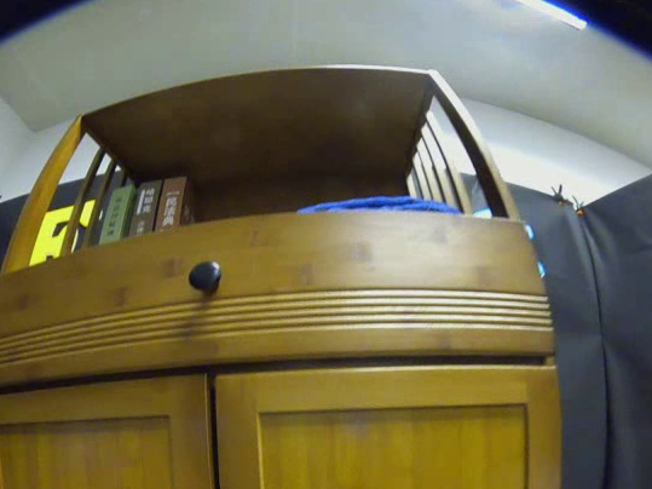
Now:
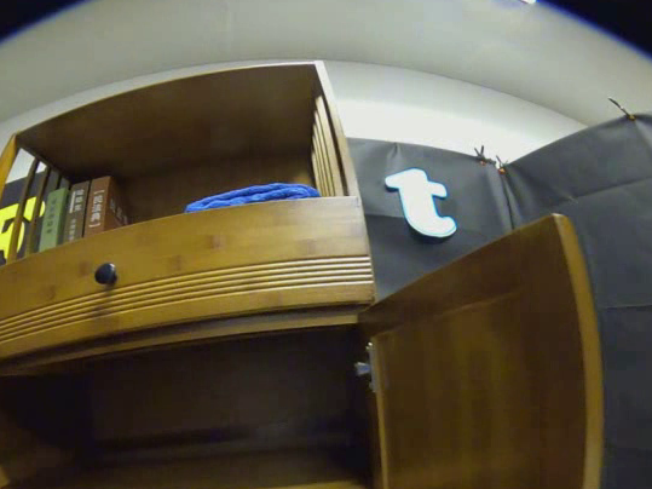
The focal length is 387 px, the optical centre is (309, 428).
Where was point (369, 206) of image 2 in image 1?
hidden
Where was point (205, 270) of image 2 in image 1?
[344, 289]
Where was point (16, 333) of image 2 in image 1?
[63, 347]
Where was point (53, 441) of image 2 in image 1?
hidden
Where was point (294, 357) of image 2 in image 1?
hidden
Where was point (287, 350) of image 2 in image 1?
hidden
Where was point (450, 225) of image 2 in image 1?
hidden
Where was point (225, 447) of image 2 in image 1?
out of view
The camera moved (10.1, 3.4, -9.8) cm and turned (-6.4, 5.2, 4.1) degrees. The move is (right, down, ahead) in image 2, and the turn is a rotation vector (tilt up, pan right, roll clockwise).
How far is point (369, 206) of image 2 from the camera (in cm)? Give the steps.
Match in image 1: hidden, so can't triangulate
Depth ≈ 93.7 cm
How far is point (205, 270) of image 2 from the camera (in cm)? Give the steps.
Match in image 1: (344, 289)
Lens distortion: too large to triangulate
Depth ≈ 35.9 cm
